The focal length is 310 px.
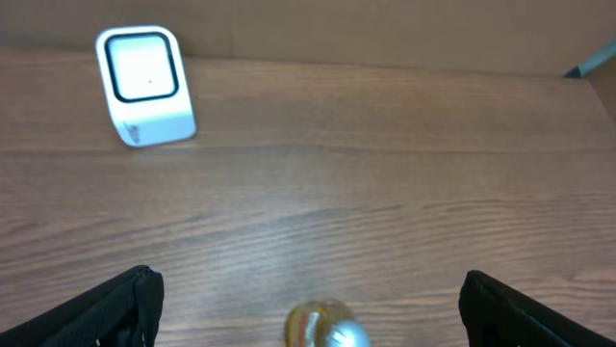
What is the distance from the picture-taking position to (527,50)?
56.0 cm

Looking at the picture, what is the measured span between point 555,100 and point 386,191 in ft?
1.448

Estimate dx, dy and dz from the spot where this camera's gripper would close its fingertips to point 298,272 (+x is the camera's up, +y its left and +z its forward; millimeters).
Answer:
(-85, 12, 286)

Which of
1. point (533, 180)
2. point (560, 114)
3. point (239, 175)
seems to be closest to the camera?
point (239, 175)

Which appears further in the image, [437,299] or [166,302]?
[437,299]

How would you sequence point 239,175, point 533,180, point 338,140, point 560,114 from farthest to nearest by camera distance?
point 560,114 > point 533,180 > point 338,140 > point 239,175

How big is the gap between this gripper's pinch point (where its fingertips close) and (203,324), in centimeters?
29.8

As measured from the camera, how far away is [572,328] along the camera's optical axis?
6.2cm

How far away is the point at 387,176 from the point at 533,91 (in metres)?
0.396

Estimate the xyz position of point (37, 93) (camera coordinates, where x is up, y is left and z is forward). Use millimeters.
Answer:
(107, 360, 409)

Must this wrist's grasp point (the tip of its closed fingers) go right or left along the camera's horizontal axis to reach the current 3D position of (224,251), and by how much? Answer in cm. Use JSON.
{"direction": "left", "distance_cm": 10.0}

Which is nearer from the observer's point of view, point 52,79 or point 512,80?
point 52,79

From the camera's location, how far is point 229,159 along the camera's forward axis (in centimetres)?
42.4

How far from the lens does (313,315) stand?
24.9 cm

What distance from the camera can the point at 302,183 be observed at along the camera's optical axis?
430 mm

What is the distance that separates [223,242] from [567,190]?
0.558 meters

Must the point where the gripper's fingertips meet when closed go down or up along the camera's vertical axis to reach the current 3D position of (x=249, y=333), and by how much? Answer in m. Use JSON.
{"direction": "down", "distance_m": 0.142}

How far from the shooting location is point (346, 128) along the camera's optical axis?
1.581ft

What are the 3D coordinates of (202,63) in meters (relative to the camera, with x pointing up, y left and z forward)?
(0.171, 0.164, 0.480)

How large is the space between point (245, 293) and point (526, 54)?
0.627 metres

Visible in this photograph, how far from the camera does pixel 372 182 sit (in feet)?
1.483

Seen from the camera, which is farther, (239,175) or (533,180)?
(533,180)

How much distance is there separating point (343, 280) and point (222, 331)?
0.490ft

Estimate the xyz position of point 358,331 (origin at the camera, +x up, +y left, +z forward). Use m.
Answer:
(-0.108, -0.034, 0.215)

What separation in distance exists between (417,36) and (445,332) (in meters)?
0.433

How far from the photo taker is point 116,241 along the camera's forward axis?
356 millimetres

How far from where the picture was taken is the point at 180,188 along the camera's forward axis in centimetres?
39.5
